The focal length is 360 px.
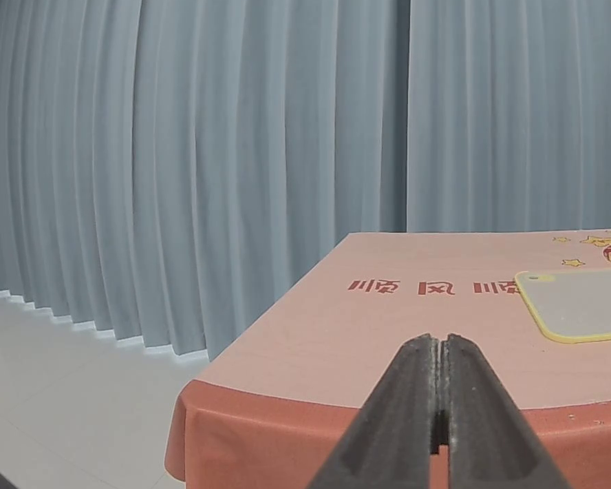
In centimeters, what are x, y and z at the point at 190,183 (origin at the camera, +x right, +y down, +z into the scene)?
(-49.7, -24.2, 155.4)

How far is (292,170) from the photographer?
1.373 metres

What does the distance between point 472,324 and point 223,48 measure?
145.9 centimetres

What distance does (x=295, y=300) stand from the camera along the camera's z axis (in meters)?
0.477

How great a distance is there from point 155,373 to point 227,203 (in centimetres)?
82.7

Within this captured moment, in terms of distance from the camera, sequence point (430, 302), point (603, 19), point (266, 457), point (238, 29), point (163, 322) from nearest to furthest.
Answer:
point (266, 457), point (430, 302), point (603, 19), point (238, 29), point (163, 322)

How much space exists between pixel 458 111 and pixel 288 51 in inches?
26.81

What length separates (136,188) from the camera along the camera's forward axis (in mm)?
1658

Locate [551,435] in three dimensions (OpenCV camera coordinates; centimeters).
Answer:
(14.8, 13.7, 19.2)

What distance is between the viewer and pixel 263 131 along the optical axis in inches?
55.48

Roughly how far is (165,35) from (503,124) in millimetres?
1477

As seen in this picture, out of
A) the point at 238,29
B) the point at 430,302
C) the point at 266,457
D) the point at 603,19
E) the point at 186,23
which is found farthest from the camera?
the point at 186,23

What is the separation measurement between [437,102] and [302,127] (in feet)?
1.688

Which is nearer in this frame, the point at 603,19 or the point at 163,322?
the point at 603,19

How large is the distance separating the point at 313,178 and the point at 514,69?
845mm

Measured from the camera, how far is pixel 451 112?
1106mm

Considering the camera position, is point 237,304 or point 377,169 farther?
point 237,304

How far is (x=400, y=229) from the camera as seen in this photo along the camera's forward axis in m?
1.284

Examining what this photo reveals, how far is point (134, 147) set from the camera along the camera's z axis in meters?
1.619

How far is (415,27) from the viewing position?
104.6 centimetres

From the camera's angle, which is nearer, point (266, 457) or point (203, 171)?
point (266, 457)

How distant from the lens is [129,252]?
175.8 cm

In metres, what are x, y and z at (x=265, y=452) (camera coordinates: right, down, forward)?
(-0.037, 0.155, 0.267)
